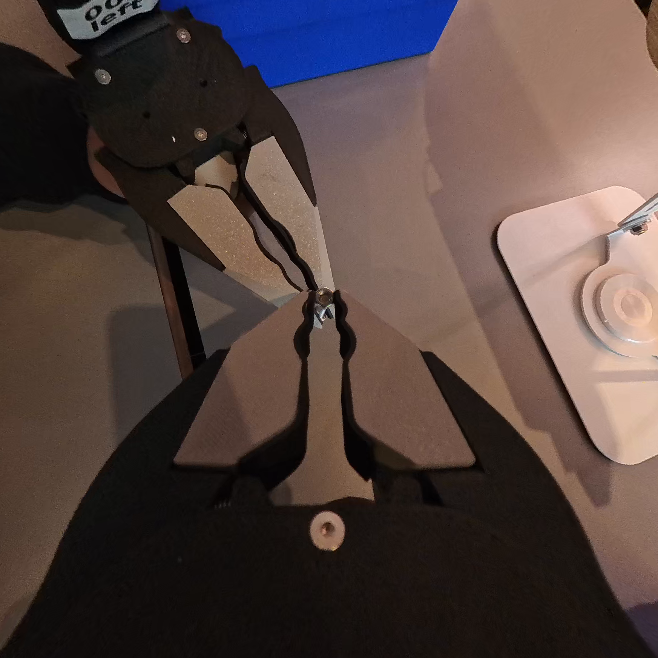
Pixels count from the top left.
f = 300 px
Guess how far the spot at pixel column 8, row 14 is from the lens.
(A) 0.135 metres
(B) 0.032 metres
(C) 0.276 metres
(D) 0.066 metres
(C)
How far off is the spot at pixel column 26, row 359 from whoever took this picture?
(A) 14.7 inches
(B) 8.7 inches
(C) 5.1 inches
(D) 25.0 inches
(B)
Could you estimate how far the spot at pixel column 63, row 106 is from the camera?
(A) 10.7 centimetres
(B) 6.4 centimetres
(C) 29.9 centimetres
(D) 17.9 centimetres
(D)
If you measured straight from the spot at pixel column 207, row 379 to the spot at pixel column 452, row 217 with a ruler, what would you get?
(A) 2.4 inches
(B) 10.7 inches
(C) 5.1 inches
(B)
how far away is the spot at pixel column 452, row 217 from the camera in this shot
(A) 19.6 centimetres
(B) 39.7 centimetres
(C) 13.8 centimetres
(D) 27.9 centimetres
(D)
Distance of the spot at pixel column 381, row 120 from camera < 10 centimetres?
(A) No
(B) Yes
(A)
